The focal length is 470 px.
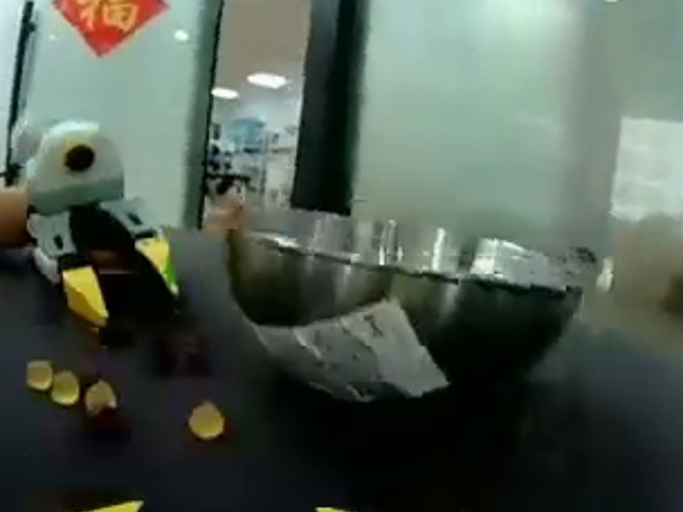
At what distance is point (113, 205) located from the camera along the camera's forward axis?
0.353 metres

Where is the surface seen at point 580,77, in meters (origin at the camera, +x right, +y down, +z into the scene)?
(0.335, -0.236, 0.551)

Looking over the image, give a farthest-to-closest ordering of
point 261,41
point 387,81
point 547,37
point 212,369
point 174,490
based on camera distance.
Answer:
point 261,41 → point 387,81 → point 547,37 → point 212,369 → point 174,490

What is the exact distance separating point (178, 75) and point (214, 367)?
69.08 inches

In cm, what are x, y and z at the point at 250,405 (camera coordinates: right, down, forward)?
(-4.4, 7.5, 22.6)

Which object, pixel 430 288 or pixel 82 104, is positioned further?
pixel 82 104

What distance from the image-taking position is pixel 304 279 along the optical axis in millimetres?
183

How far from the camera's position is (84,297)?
27.3 cm

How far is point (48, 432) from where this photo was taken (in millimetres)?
161

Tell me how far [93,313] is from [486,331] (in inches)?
9.18

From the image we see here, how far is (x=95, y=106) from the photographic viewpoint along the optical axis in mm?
1614

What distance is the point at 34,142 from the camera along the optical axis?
1.008 ft

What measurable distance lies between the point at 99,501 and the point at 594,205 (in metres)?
0.614

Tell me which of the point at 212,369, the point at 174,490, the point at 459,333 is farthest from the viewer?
the point at 212,369

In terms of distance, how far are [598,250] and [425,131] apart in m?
0.385

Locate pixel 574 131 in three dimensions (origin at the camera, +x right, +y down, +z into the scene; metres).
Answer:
(0.322, -0.166, 0.572)

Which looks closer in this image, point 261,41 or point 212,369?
point 212,369

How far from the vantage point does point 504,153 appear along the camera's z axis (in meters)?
0.680

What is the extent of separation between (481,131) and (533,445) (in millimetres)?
582

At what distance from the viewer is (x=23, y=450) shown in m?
0.144

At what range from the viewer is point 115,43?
1.593 metres

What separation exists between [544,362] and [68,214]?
1.358ft

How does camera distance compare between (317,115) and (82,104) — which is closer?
(317,115)
